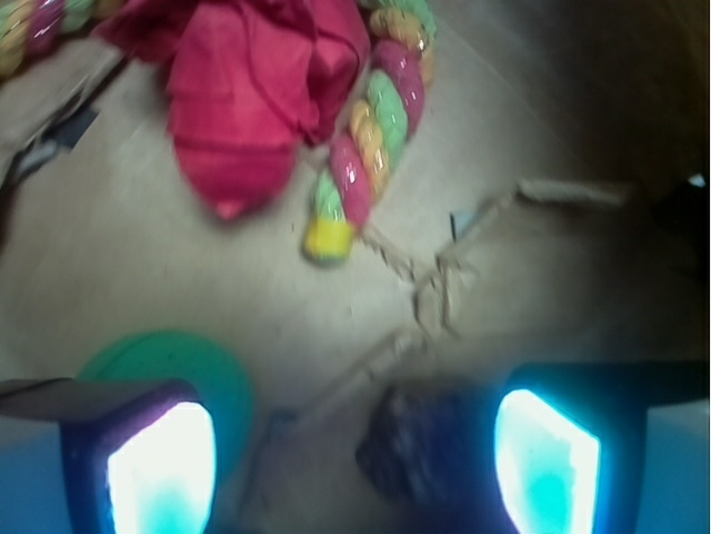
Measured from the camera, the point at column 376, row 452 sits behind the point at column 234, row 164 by 2.6 centimetres.
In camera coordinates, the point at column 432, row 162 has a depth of 11.2 centimetres.
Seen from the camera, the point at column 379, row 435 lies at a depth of 9.8 centimetres.
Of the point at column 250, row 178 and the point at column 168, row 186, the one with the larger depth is the point at column 168, row 186.
